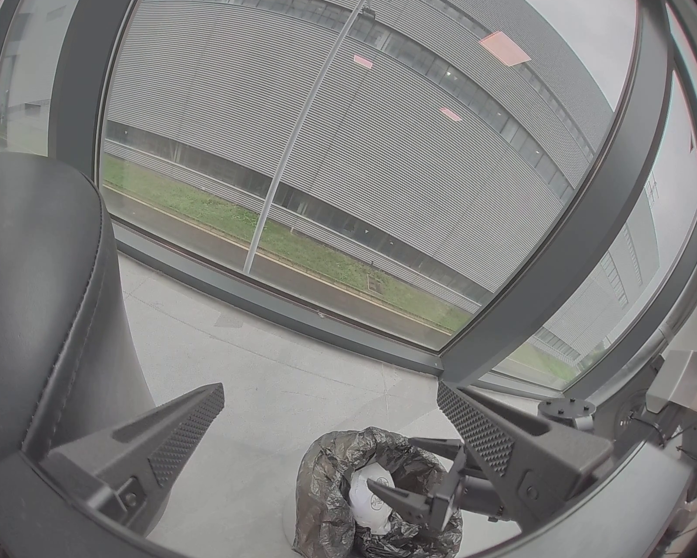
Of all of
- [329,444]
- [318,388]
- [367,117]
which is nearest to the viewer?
[329,444]

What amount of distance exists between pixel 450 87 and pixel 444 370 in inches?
33.34

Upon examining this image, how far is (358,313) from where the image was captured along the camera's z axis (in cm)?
71.6

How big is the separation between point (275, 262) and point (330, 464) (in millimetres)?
508

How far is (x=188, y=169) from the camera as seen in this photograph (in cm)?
45.7

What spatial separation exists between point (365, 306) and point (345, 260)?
17.1cm

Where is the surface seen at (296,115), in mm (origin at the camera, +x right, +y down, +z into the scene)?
(-108, -356, 418)

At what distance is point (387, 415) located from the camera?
580 mm

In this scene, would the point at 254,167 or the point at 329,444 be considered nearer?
the point at 329,444

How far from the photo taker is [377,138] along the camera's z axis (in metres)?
0.45

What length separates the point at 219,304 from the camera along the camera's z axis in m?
0.56

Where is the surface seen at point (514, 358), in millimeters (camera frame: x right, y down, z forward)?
(799, 381, 928)

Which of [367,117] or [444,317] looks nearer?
[367,117]

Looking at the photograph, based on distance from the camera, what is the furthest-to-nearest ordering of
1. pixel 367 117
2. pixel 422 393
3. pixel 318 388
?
pixel 422 393, pixel 318 388, pixel 367 117

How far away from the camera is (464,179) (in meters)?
0.50

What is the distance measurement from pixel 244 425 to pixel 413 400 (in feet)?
1.66

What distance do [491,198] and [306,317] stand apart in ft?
1.99

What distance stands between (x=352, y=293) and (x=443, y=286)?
0.28 meters

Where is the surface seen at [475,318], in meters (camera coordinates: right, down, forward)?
(0.443, 0.137, 0.731)

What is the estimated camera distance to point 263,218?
21.44 inches

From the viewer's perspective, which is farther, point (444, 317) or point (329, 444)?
point (444, 317)

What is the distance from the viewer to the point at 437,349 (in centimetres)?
81.5

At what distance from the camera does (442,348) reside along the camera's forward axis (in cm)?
80.8
